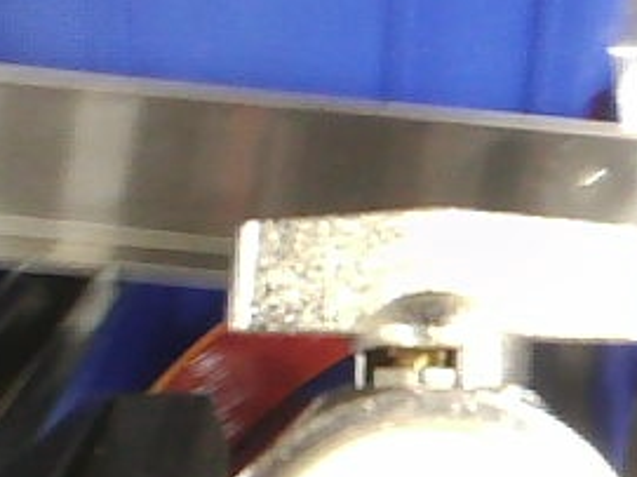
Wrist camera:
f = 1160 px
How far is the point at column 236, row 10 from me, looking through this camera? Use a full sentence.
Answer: The z-distance from the camera to the point at column 236, row 10 is 476 millimetres.
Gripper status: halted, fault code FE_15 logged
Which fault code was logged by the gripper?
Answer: The logged fault code is FE_15.
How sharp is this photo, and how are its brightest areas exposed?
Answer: Blurry, with overexposed highlights.
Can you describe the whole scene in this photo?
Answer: A shiny silver bar sits on top of a rounded, bright metal part in a close-up view. Behind it, a brushed metal strip runs across the picture in front of blue surfaces. A red curved shape and some dark parts are visible toward the bottom left.
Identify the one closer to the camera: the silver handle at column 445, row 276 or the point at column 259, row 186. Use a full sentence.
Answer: Between the point at column 259, row 186 and the silver handle at column 445, row 276, the nearer to the camera turns out to be the silver handle at column 445, row 276.
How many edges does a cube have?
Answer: A cube has twelve edges.
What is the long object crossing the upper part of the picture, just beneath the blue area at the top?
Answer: It is a grey, shiny strip that looks like metal.
